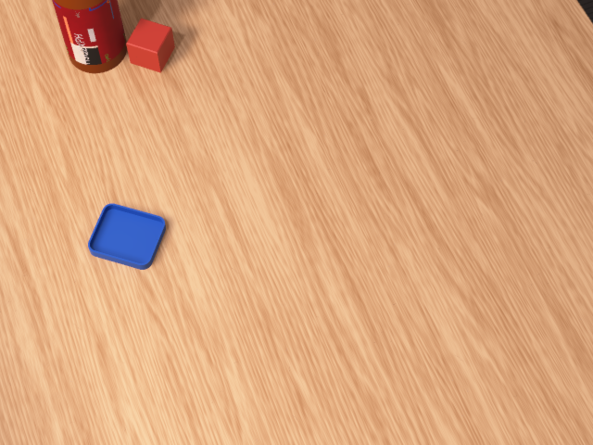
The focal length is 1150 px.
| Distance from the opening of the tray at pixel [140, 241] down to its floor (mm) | 8 |
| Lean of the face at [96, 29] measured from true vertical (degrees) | 0 |
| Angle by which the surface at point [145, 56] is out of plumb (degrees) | 0 |
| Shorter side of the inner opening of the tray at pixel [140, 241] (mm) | 51 |
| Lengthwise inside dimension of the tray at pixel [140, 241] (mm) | 60 |
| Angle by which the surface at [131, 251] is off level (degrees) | 0 |
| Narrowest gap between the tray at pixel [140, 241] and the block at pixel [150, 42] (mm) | 164 |
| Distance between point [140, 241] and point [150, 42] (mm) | 214 |
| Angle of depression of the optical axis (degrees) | 62 |
